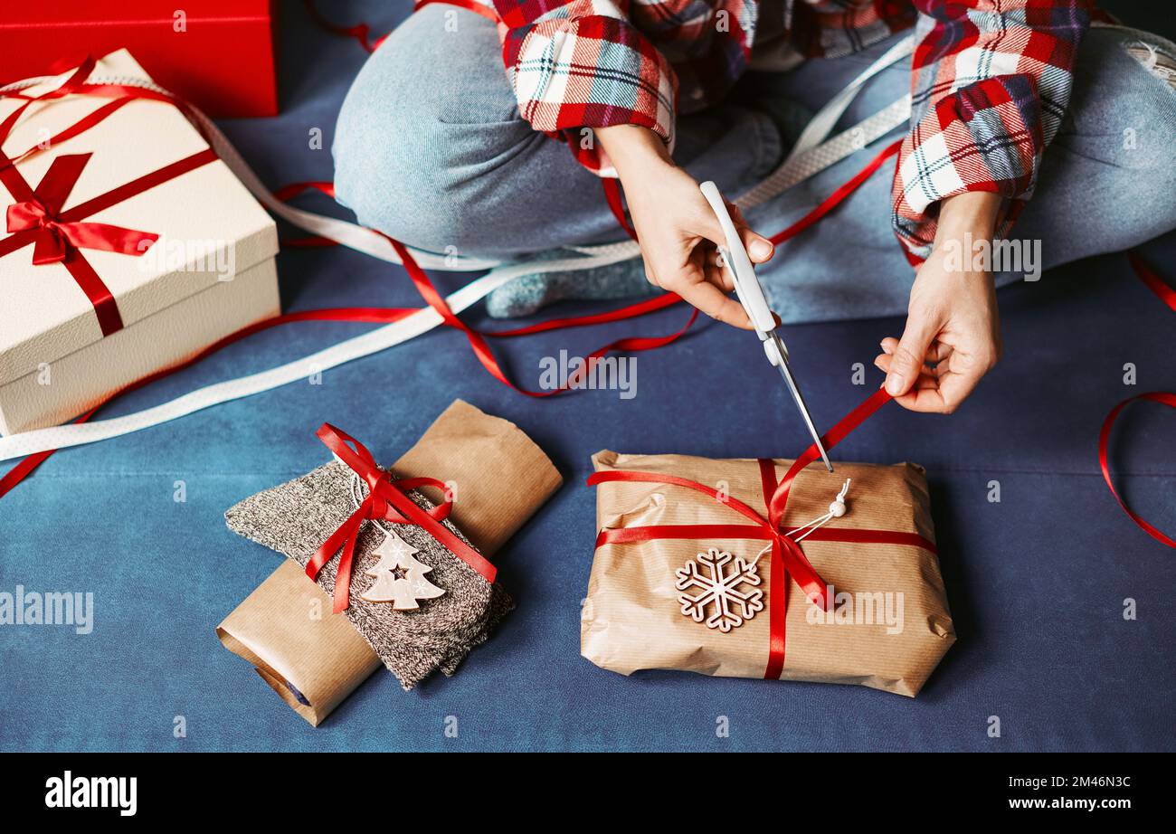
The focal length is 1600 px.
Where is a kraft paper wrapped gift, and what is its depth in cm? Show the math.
Position in the image: (816, 639)
Edge pixels: (594, 561), (943, 590)
Apparent size = sqrt((943 - 594)^2 + (590 - 561)^2) = 350 px
True size ≈ 24.7 cm
Depth = focal length * true size / apparent size = 1600 * 24.7 / 350 = 112.9 cm
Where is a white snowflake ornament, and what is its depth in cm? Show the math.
Position in the image: (720, 590)
Edge pixels: (678, 570), (763, 610)
Apparent size = sqrt((763 - 678)^2 + (610 - 570)^2) = 94 px
True size ≈ 6.5 cm
Depth = focal length * true size / apparent size = 1600 * 6.5 / 94 = 110.6 cm
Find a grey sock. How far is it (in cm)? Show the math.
Position in the image: (569, 289)
Edge pixels: (486, 301), (645, 275)
Apparent size = sqrt((645 - 486)^2 + (301 - 275)^2) = 161 px
True size ≈ 13.7 cm
Depth = focal length * true size / apparent size = 1600 * 13.7 / 161 = 136.1 cm
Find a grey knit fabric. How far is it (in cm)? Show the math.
Position in the image: (377, 622)
Edge pixels: (265, 490), (478, 643)
Apparent size = sqrt((478 - 265)^2 + (643 - 490)^2) = 262 px
True size ≈ 18.7 cm
Depth = focal length * true size / apparent size = 1600 * 18.7 / 262 = 114.2 cm
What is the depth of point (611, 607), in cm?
112.4
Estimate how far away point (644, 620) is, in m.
1.114
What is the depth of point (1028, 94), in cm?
115.2
